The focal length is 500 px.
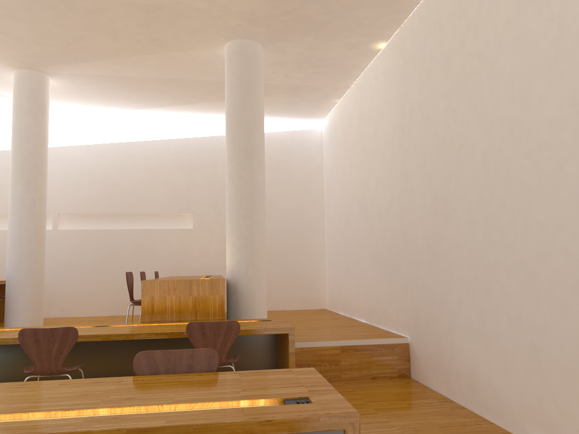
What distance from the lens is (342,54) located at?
5.78 meters

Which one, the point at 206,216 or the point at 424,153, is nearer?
the point at 424,153

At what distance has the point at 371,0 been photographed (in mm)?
4568

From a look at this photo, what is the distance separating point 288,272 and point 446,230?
4.63 meters

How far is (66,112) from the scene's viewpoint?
8008mm

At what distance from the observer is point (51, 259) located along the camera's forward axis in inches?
312

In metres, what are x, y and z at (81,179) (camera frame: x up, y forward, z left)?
(0.61, 8.12, 3.37)

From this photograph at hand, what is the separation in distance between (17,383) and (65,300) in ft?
20.6

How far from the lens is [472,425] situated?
3335 millimetres

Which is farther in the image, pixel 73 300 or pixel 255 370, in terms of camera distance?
pixel 73 300

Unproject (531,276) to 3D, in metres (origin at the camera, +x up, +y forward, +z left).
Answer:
(-0.35, 2.98, -1.44)

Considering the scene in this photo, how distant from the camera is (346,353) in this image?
4765 mm

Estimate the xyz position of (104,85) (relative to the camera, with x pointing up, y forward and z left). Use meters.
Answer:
(1.81, 6.86, 2.52)

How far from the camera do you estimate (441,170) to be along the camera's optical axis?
416 centimetres

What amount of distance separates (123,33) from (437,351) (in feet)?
14.7

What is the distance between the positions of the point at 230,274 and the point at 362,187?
85.7 inches

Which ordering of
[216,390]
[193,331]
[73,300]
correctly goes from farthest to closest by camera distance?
[73,300] → [193,331] → [216,390]

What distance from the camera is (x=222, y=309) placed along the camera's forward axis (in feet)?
15.3

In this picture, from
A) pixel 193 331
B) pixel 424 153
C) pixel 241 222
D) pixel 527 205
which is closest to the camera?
pixel 527 205

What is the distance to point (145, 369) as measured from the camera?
2.32 metres

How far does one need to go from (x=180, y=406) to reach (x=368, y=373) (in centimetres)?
334

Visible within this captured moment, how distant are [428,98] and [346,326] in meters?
2.84

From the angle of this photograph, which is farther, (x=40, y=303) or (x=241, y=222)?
(x=40, y=303)
